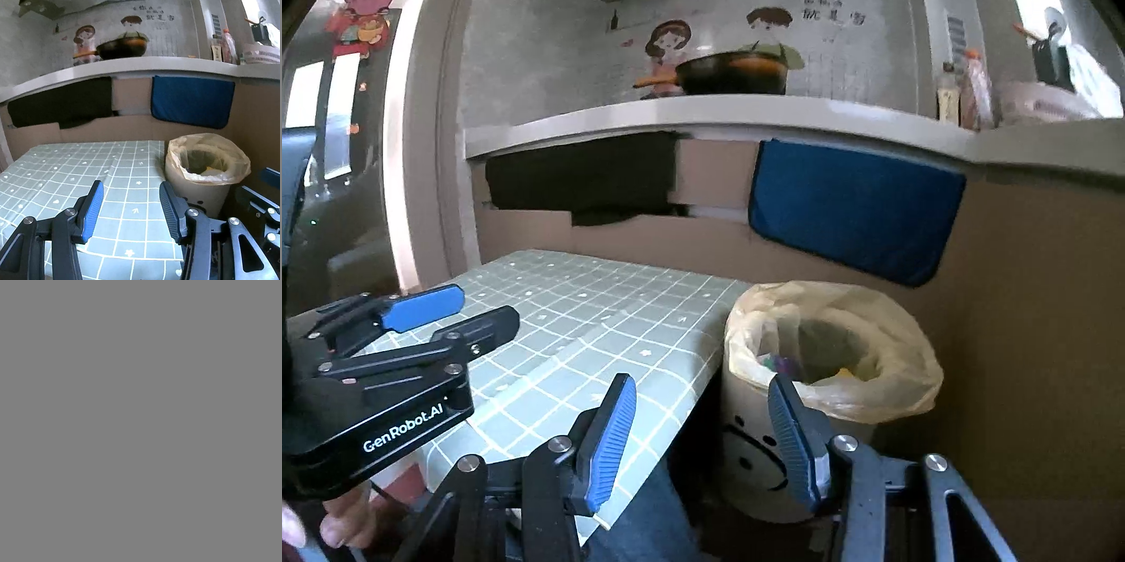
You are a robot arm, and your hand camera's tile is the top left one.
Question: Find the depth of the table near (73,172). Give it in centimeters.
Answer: 40.5

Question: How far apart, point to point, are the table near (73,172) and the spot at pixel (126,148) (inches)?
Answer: 9.0

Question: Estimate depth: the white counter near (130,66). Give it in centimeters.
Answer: 50.7

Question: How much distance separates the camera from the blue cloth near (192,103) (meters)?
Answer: 0.569

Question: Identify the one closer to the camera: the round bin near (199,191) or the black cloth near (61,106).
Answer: round bin

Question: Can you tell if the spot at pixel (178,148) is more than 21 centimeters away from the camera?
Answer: yes

